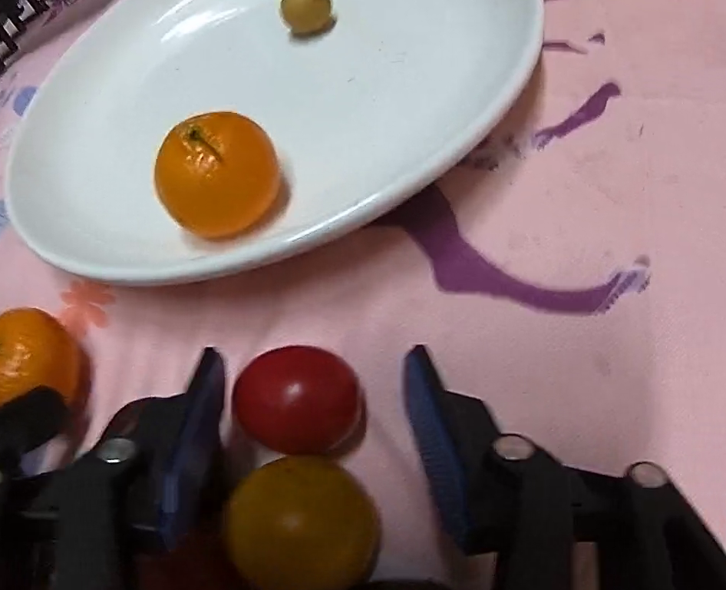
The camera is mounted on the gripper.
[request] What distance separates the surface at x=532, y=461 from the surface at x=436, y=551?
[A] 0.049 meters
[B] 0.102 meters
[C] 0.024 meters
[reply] [A] 0.049 meters
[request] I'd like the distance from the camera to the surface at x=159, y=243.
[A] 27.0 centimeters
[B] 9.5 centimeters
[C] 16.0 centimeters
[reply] [C] 16.0 centimeters
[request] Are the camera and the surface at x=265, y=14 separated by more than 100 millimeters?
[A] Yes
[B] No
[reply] [A] Yes
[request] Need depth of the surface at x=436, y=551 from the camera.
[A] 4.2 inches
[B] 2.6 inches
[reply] [A] 4.2 inches
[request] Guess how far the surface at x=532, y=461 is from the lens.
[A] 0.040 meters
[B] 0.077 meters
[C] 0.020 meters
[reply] [B] 0.077 meters
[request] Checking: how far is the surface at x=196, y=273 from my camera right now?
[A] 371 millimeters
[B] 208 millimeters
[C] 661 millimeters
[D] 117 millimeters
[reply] [D] 117 millimeters
